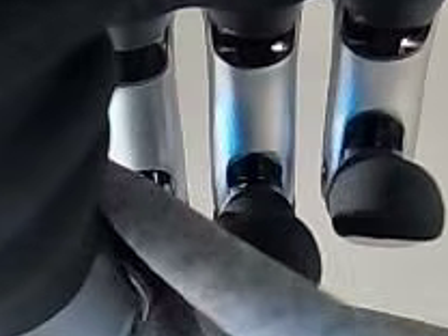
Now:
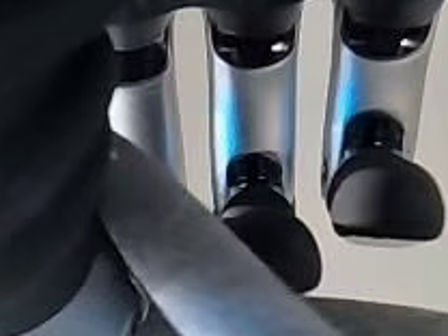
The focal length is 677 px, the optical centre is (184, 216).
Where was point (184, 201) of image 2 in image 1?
on the gripper
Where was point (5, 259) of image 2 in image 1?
on the gripper
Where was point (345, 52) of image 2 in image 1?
on the gripper
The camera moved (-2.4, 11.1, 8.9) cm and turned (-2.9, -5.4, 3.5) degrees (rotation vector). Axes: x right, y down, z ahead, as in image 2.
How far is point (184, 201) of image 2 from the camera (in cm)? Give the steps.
In image 1: it moves with the camera, so can't triangulate
Estimated depth ≈ 11.5 cm
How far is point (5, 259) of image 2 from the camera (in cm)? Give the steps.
In image 1: it moves with the camera, so can't triangulate
Estimated depth ≈ 7.9 cm
